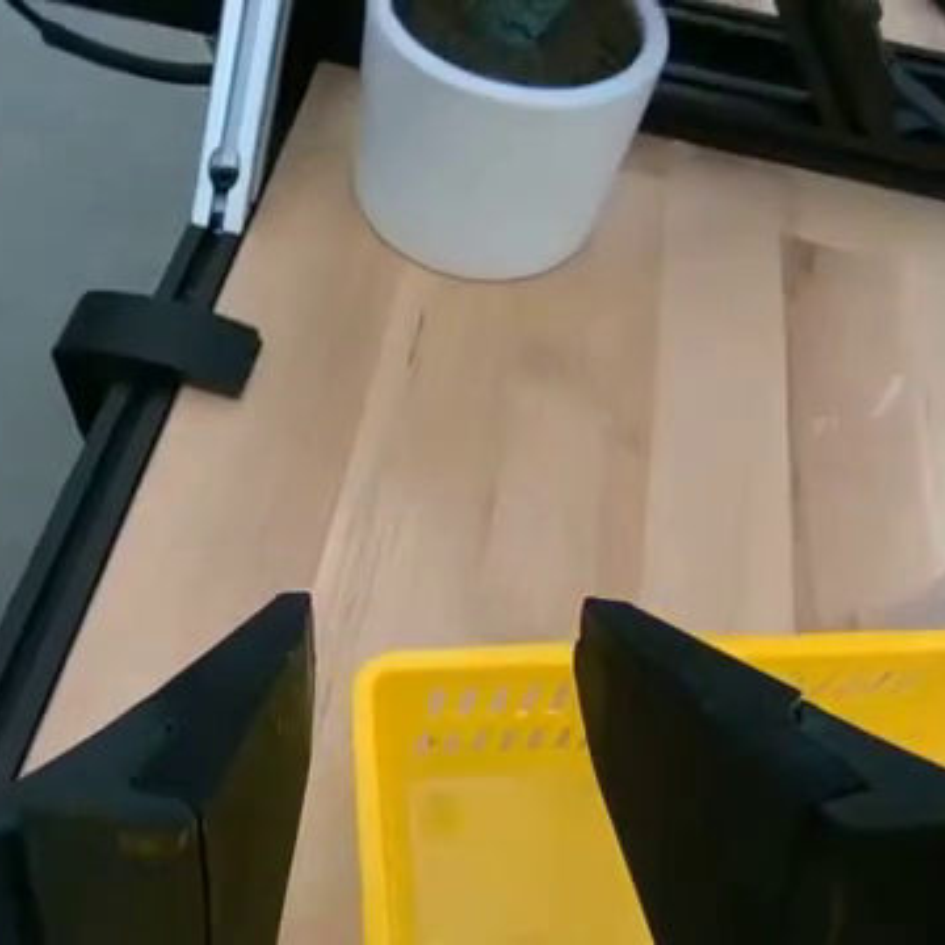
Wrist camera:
Q1. how far from the black frame rail at (82,539) are the gripper tips right now
Measure in centimeters.
A1. About 15.8 cm from the black frame rail at (82,539).

